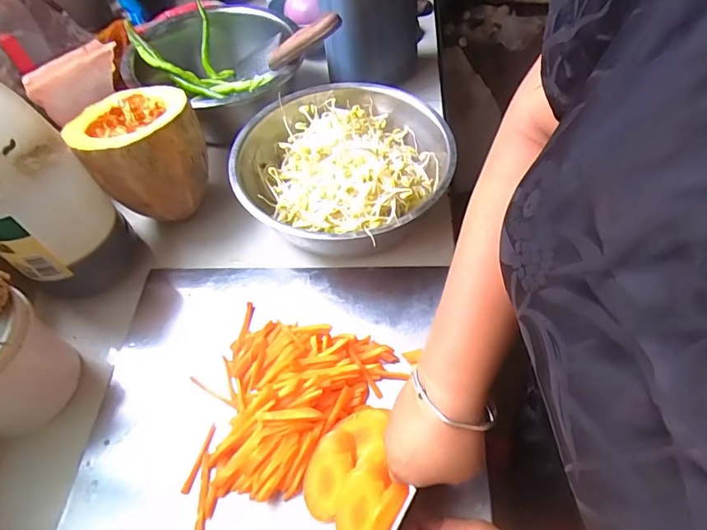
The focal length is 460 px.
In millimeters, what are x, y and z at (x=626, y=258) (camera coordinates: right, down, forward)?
(108, -3, 173)

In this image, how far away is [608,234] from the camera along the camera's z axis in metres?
0.179

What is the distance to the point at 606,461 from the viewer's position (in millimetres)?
183

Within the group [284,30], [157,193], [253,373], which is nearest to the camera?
[253,373]

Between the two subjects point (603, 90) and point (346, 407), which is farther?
point (346, 407)

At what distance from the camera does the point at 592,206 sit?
18.7 centimetres

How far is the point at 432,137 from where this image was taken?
606 mm

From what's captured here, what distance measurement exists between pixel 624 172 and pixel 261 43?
27.71 inches

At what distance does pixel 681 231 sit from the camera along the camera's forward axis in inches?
6.11

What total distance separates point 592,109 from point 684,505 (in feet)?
0.527

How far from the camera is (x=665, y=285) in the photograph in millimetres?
161

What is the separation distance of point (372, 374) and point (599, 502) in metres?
0.303

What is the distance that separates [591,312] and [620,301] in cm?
1.4

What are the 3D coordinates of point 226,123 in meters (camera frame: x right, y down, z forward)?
(-0.172, -0.195, 0.653)

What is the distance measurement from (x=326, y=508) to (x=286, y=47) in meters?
0.556

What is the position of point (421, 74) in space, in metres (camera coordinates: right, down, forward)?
(0.117, -0.324, 0.776)

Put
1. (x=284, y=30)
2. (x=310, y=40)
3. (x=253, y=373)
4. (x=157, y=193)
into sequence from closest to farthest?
(x=253, y=373) → (x=157, y=193) → (x=310, y=40) → (x=284, y=30)

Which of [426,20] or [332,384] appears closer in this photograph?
[332,384]

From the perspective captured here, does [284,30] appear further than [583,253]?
Yes

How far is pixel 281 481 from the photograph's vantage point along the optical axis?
42.1cm

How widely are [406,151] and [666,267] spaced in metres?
0.451

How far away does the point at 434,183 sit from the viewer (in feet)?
1.942

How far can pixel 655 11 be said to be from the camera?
0.166 meters
